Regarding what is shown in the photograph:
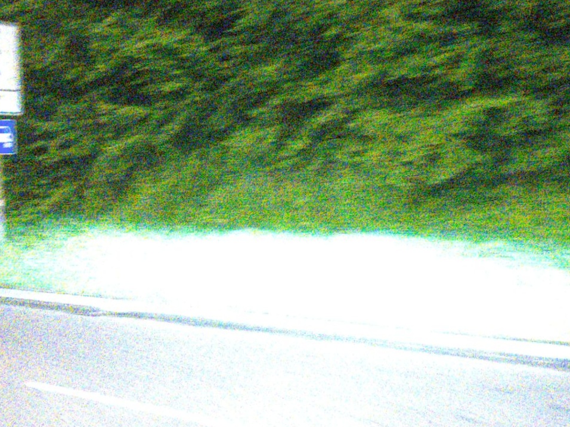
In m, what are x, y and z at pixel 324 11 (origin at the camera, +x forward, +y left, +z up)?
(14.36, -0.59, 2.89)

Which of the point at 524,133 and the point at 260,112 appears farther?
the point at 260,112

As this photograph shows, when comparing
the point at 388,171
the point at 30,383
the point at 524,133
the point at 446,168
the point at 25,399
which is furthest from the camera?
the point at 388,171

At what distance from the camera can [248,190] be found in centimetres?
1637

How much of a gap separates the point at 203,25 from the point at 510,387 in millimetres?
11186

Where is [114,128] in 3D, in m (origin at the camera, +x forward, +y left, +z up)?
(17.77, 3.14, 1.49)

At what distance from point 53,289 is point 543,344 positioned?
7.88 meters

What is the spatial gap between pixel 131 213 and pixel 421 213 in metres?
6.05

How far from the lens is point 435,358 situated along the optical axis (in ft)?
29.4

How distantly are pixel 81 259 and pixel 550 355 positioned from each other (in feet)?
25.5

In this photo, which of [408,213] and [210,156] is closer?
[408,213]

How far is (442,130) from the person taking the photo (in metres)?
12.6

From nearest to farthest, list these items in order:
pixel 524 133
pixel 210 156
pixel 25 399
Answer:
pixel 25 399, pixel 524 133, pixel 210 156

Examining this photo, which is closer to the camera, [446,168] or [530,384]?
[530,384]

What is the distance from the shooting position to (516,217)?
12.5 m

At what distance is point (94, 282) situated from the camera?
13749 mm

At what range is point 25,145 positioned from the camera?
19.9 m

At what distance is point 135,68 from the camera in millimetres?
17308

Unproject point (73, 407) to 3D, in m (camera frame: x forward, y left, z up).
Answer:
(7.15, 1.56, -1.36)

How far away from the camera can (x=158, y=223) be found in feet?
52.8

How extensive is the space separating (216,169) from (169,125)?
157cm

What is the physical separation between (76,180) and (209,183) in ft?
12.7

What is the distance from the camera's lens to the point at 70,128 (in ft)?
59.6
